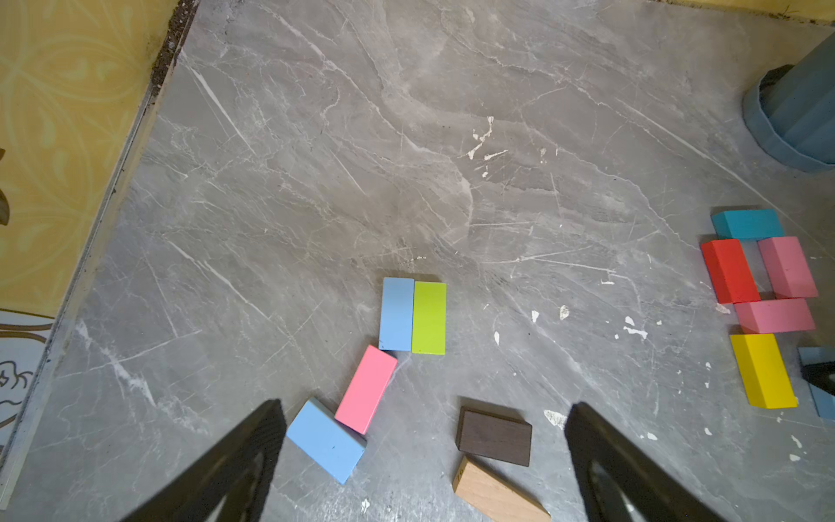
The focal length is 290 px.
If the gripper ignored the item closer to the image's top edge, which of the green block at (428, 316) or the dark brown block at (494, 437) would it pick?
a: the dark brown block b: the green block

a

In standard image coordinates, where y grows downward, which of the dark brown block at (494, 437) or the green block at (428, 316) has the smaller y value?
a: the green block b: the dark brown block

a

